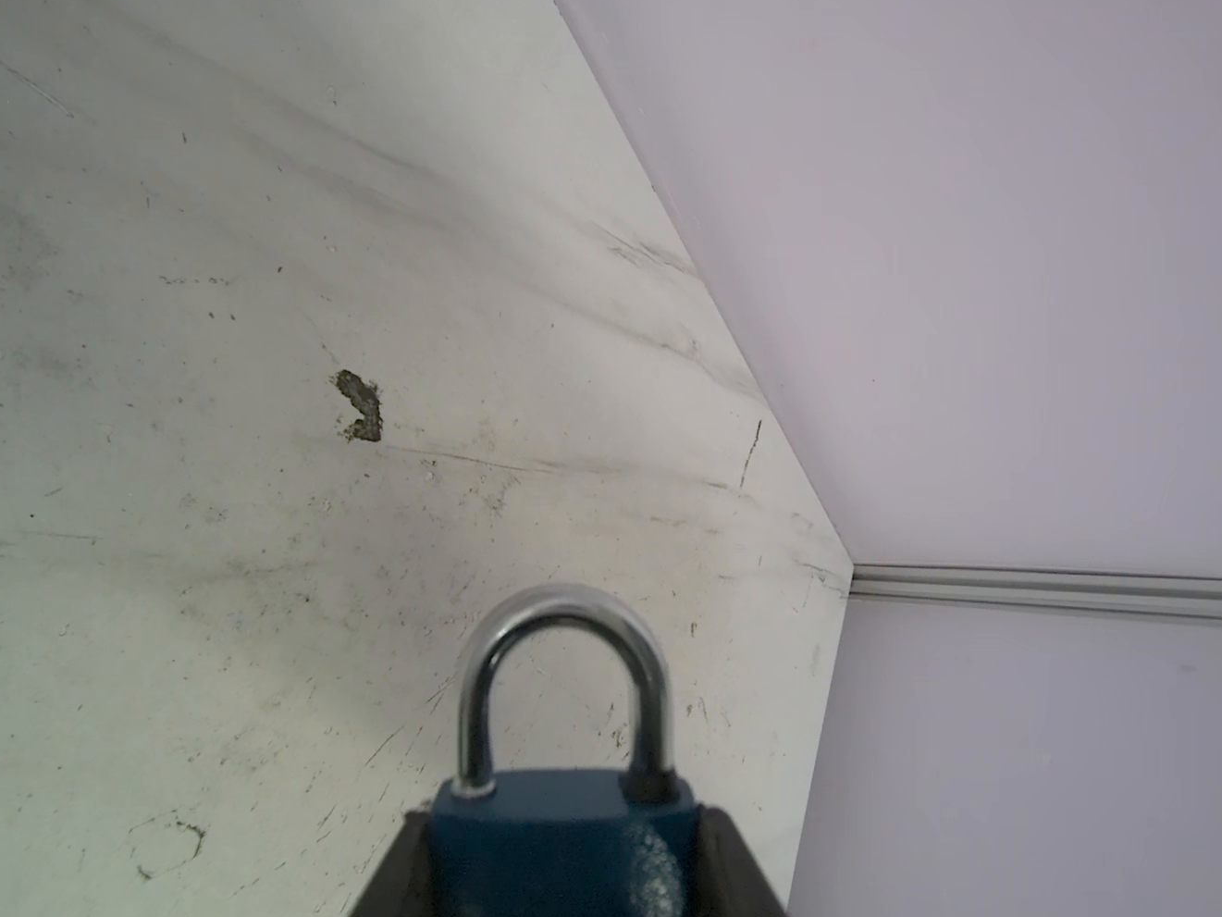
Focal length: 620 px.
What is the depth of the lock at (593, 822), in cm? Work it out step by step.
True size ~ 3.6 cm
Opposite edges: (429, 822), (696, 822)
Size in pixels = 696 - 429 = 267 px
Distance from the camera = focal length * true size / size in pixels = 620 * 3.6 / 267 = 8.4 cm
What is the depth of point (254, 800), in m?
0.240
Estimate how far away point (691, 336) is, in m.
0.486
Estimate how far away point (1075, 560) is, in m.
0.621
